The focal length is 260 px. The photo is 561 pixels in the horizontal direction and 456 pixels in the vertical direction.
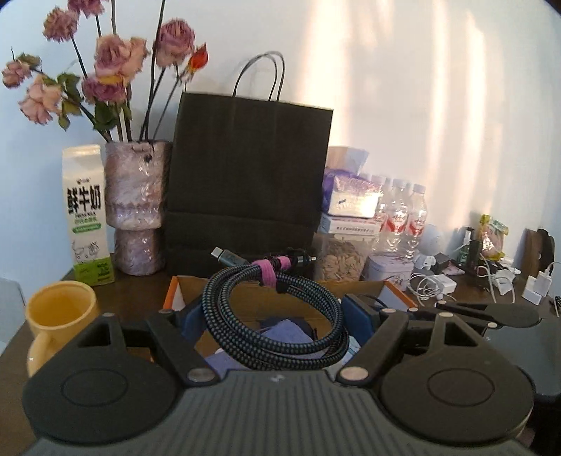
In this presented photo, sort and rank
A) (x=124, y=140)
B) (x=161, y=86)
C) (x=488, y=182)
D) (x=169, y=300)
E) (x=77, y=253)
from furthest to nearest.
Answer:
(x=488, y=182)
(x=161, y=86)
(x=124, y=140)
(x=77, y=253)
(x=169, y=300)

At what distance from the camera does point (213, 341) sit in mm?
319

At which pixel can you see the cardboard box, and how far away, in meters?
(365, 288), 0.396 meters

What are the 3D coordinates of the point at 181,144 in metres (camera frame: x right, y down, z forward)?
(-0.155, -0.143, 0.381)

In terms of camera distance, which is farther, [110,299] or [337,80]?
[337,80]

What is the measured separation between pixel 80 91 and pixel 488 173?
1.103m

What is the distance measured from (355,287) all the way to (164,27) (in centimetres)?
47.8

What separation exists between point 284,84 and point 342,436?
556 mm

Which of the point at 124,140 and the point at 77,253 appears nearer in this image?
the point at 77,253

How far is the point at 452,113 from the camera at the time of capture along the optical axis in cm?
55.4

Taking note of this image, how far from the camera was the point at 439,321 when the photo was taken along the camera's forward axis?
0.082m

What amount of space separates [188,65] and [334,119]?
0.352 metres

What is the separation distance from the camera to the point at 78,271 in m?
0.340

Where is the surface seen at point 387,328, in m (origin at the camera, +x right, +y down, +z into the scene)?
(0.039, 0.034, 0.083)

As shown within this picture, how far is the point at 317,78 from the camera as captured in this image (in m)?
0.479

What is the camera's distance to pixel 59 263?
494mm

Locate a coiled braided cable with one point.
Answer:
(277,316)

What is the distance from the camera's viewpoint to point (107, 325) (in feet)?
0.253

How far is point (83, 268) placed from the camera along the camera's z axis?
34.5 centimetres
